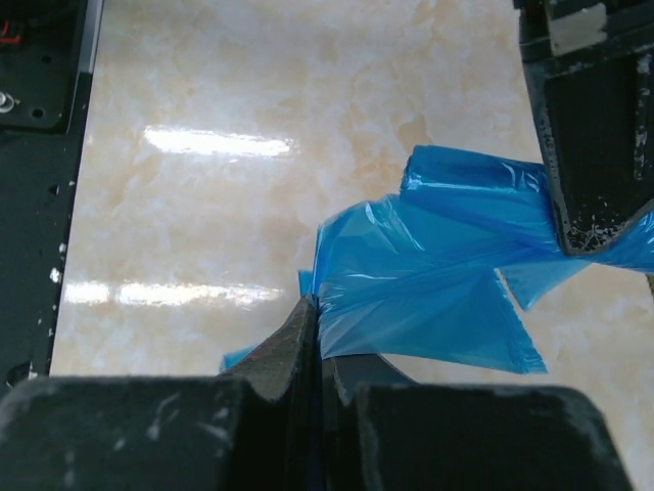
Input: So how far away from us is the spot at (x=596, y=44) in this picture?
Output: From the viewpoint of this photo, the spot at (x=596, y=44) is 8.9 centimeters away.
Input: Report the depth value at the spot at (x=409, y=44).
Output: The camera depth at the spot at (x=409, y=44) is 33.0 centimeters.
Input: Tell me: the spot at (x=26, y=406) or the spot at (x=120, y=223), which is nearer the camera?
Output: Between the spot at (x=26, y=406) and the spot at (x=120, y=223), the lens is nearest to the spot at (x=26, y=406).
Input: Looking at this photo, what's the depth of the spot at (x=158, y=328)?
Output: From where the picture was taken, the spot at (x=158, y=328) is about 26.6 centimeters away.
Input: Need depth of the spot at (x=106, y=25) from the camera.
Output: The depth of the spot at (x=106, y=25) is 29.3 centimeters.
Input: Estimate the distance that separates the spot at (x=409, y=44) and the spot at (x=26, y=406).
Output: The distance separating the spot at (x=409, y=44) and the spot at (x=26, y=406) is roughly 36.2 centimeters.
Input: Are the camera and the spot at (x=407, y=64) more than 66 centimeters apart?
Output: No
